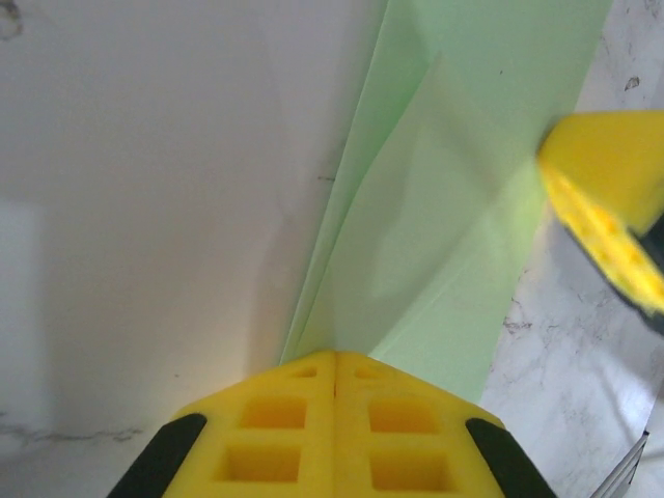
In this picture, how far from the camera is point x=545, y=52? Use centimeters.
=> 11.4 centimeters.
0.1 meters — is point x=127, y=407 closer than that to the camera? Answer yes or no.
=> Yes.
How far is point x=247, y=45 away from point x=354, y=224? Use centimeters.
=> 3.9 centimeters.
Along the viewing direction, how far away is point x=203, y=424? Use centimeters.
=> 6.1 centimeters.
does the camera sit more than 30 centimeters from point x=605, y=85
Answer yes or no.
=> No.
